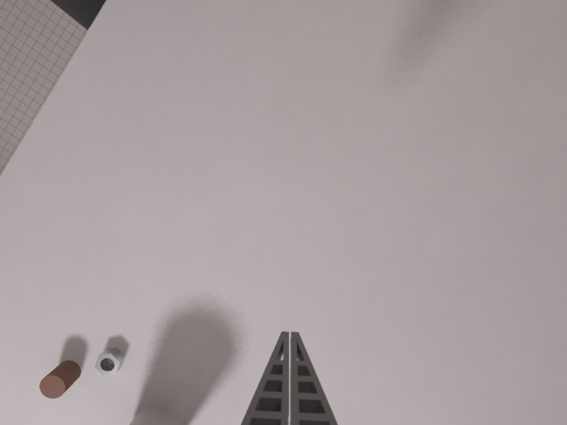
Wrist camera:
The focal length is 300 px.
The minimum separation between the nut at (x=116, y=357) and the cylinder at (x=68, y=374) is 21 millimeters.
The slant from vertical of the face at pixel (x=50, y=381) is 90 deg.
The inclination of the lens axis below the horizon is 83 deg.
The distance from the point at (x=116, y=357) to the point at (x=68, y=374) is 41 millimeters.
